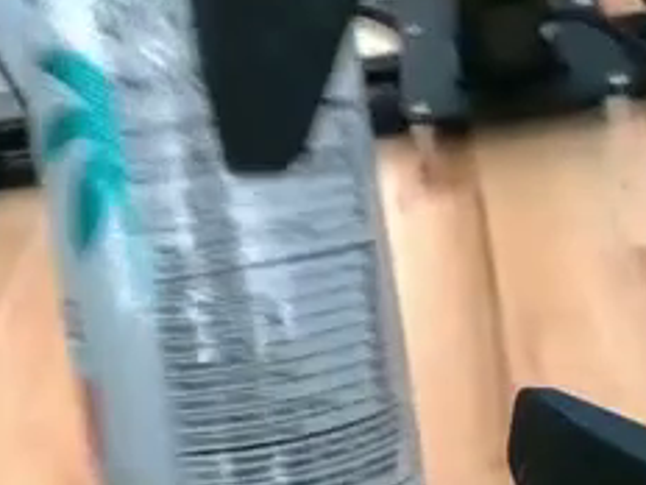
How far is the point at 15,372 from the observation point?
463mm

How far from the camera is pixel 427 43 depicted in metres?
0.612

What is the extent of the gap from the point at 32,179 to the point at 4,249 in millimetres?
78

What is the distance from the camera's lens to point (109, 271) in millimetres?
134

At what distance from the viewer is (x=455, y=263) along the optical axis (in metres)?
0.480

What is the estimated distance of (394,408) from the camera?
0.145m

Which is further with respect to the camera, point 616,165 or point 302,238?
point 616,165

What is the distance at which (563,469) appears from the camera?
4.00 inches

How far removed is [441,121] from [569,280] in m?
0.144

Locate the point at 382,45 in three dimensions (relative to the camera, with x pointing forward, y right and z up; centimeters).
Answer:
(66.9, 3.9, 14.0)

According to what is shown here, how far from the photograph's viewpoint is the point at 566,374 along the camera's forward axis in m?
0.410

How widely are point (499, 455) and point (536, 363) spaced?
53 millimetres

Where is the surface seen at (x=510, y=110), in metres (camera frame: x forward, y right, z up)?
(0.558, 0.105, 0.077)

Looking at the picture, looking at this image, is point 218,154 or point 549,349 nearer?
point 218,154

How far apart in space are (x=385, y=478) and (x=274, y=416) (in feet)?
0.068

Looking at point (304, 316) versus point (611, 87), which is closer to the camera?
point (304, 316)

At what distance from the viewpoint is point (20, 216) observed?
1.923ft

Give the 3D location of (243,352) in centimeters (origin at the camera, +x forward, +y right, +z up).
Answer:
(13.3, -1.2, -1.6)

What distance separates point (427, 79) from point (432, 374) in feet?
0.741

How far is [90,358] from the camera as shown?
14.0cm

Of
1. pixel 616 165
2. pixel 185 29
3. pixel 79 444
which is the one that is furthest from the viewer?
pixel 616 165

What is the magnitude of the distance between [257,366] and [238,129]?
0.114 ft

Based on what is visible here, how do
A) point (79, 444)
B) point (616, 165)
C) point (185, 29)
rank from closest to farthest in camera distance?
point (185, 29)
point (79, 444)
point (616, 165)
